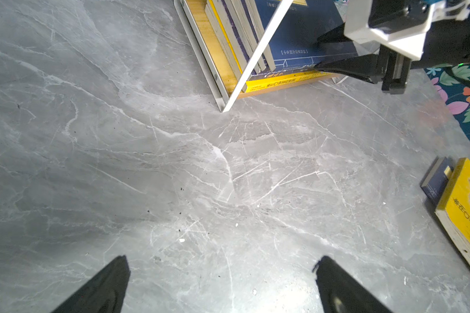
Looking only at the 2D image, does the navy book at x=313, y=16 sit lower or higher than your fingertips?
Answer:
The navy book at x=313, y=16 is higher in the 2D image.
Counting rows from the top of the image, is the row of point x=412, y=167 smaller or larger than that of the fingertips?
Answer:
The row number is smaller for point x=412, y=167.
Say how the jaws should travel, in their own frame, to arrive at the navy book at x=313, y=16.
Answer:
Approximately 13.4 cm right, 13.4 cm up and 27.4 cm forward.
